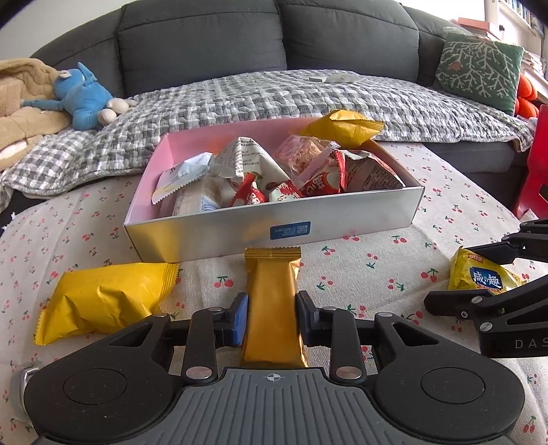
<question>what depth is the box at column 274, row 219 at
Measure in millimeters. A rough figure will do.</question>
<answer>187</answer>
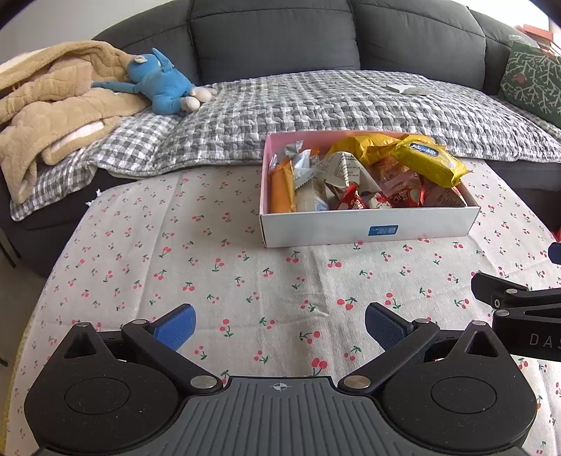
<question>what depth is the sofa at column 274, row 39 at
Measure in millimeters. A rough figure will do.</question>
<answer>667</answer>
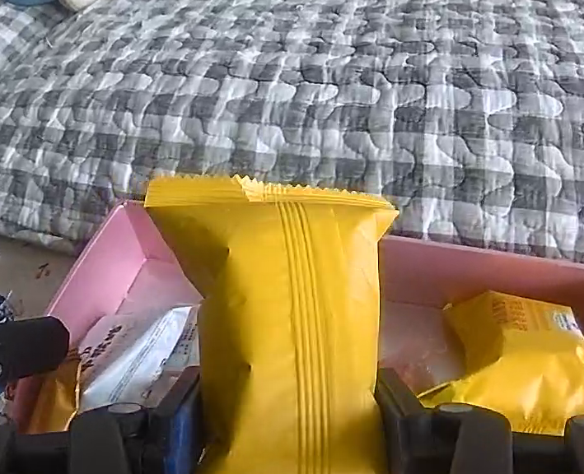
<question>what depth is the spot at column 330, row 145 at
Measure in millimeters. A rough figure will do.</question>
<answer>324</answer>
